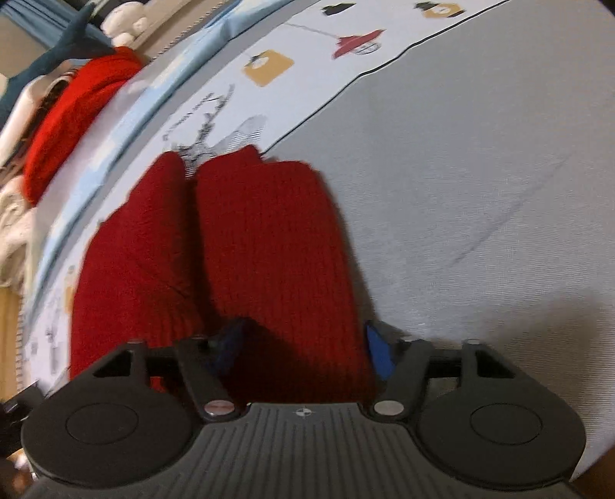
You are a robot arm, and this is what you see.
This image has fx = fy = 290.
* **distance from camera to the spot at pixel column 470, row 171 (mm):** 165
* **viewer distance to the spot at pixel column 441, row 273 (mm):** 155
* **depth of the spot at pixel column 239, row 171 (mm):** 206
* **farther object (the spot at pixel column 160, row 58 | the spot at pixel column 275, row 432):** spot at pixel column 160, row 58
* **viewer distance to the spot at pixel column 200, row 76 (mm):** 486
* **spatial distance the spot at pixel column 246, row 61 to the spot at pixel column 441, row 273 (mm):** 452
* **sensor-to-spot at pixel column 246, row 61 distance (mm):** 398
